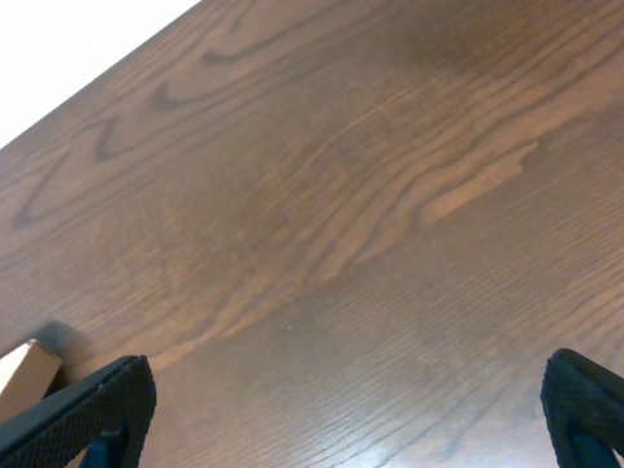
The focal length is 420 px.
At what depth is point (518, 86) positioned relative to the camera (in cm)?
35.9

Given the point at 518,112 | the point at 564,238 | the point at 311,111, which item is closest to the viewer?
the point at 564,238

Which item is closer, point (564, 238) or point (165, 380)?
point (165, 380)

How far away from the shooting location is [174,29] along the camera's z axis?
490 millimetres

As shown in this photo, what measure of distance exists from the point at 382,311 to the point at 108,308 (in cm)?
30.4

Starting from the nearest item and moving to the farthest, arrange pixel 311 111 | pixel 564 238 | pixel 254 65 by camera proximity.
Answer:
pixel 564 238, pixel 311 111, pixel 254 65

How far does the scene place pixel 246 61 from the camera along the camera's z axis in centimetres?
45.4

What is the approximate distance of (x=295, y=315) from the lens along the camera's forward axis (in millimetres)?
403

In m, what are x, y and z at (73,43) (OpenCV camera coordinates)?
(-0.251, -0.201, 0.457)

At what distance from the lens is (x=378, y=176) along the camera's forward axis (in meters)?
0.392

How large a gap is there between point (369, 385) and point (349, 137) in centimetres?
23.1

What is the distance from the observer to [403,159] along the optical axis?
0.386 metres

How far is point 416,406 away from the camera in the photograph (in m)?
0.358

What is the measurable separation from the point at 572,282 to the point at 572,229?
0.044 metres

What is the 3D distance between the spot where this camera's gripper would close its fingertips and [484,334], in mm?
292

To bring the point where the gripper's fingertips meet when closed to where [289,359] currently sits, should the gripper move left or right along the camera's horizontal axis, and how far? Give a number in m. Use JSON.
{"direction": "left", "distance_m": 0.026}

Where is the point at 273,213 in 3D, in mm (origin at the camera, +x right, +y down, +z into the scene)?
(-37, -20, 423)

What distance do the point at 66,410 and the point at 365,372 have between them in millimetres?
334

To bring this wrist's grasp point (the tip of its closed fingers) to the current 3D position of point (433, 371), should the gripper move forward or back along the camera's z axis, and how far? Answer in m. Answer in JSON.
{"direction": "forward", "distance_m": 0.262}

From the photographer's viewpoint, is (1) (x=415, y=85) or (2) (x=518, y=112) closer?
(2) (x=518, y=112)

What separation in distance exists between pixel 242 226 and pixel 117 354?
0.197 m

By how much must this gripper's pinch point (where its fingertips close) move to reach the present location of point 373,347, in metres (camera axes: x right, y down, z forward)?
(0.050, 0.067, 0.281)

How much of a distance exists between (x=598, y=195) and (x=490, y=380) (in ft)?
0.577

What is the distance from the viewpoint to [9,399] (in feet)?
1.374

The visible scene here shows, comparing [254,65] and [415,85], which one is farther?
[254,65]

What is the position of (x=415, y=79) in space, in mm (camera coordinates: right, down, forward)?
(98, -145, 391)

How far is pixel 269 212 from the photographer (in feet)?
1.394
